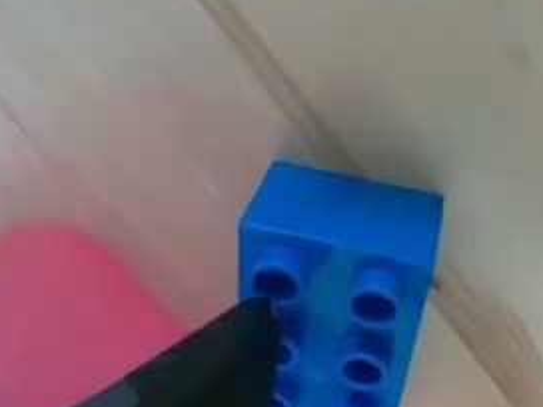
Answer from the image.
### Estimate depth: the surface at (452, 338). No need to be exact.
Roughly 13 cm.

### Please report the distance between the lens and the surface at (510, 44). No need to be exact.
Roughly 9 cm.

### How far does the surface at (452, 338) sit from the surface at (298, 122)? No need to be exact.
Roughly 5 cm.

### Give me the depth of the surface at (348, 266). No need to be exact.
Roughly 10 cm.

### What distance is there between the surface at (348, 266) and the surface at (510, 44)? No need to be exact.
Roughly 4 cm.

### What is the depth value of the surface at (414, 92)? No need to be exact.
Roughly 10 cm.

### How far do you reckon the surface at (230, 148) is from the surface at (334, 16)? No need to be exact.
Roughly 3 cm.

